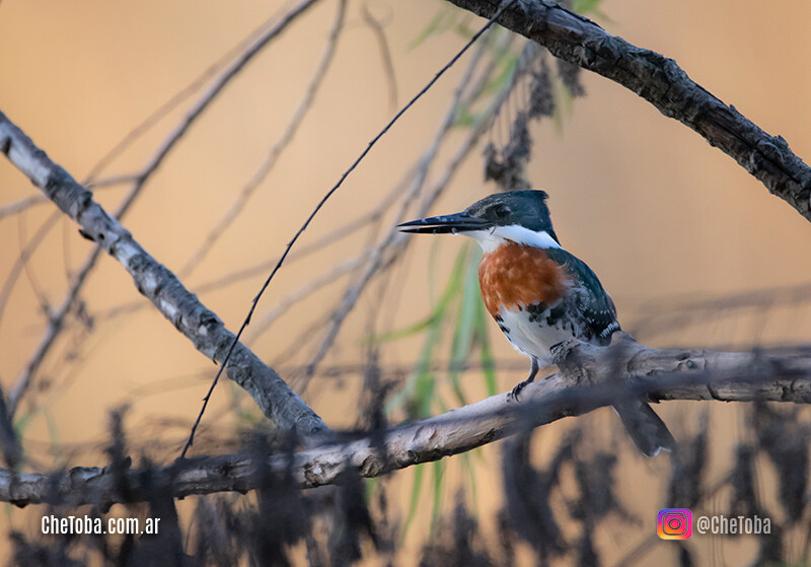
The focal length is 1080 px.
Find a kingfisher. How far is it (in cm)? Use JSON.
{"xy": [540, 292], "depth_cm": 49.9}
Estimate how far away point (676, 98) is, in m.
0.411
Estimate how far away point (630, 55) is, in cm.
41.0
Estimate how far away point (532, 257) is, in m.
0.507
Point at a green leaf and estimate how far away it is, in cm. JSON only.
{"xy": [464, 321], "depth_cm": 60.5}
